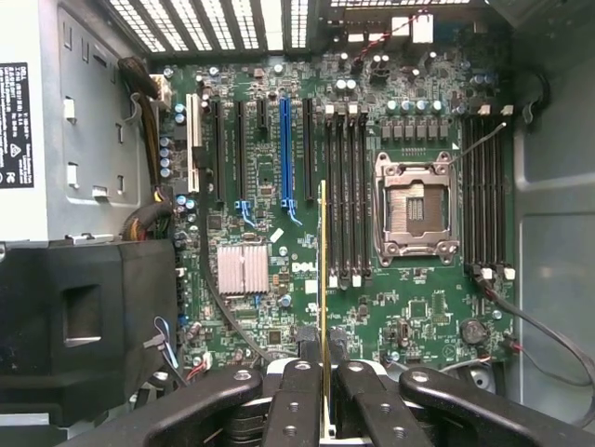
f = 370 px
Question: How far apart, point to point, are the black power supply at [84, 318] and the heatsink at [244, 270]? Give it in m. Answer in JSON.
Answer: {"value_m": 0.146}

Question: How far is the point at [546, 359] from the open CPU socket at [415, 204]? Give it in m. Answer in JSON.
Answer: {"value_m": 0.169}

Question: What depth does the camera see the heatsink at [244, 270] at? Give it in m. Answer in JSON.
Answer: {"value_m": 0.332}

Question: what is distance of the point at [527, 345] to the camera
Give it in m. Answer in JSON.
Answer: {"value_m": 0.327}

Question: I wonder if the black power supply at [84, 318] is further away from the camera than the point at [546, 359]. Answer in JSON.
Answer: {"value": false}

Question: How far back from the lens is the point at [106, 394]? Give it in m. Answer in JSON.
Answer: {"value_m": 0.216}

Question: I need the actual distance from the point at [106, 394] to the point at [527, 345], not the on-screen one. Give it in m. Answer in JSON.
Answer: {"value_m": 0.341}

